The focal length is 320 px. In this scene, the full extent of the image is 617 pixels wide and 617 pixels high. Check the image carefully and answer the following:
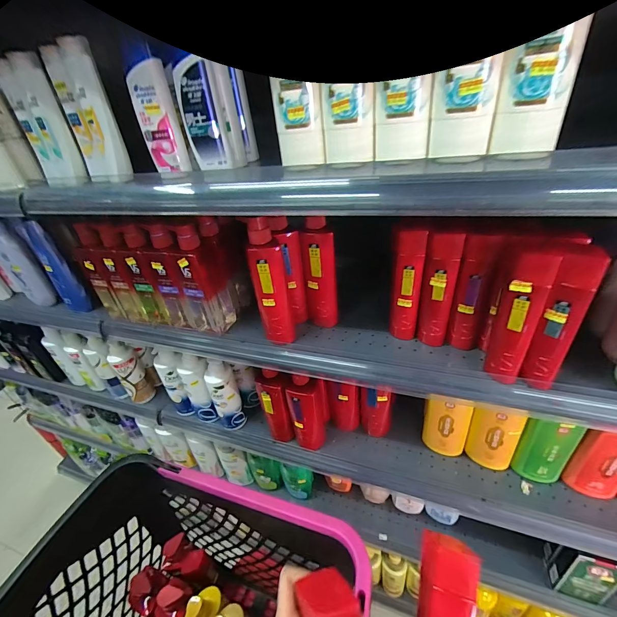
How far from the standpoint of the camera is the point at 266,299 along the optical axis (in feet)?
1.761

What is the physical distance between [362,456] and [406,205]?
596 millimetres

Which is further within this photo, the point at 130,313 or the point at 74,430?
the point at 74,430

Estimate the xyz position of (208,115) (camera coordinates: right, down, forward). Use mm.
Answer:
(-139, -268, 445)

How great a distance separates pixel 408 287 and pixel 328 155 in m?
0.229

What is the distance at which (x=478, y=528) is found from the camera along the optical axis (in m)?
0.878

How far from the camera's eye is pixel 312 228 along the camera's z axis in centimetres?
51.9

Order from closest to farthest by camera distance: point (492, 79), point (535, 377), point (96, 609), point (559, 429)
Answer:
1. point (492, 79)
2. point (535, 377)
3. point (559, 429)
4. point (96, 609)

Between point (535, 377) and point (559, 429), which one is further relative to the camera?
point (559, 429)

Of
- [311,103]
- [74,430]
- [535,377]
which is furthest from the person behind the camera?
[74,430]

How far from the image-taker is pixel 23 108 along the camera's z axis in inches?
20.64

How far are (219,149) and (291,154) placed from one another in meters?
0.118

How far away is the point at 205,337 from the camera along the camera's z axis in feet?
2.182

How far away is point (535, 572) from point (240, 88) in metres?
1.255

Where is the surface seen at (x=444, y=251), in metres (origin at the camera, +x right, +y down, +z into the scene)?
(0.199, -0.084, 0.467)

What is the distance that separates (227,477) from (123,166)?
963 mm

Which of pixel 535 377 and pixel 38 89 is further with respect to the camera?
pixel 38 89

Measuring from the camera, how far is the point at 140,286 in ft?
2.035

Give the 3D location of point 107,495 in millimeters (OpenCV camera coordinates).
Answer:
(-416, 385, 659)

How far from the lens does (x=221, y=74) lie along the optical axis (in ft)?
1.467

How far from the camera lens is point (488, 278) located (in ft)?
1.499

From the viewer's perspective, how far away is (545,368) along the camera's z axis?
1.397 ft

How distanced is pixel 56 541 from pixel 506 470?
2.911 feet
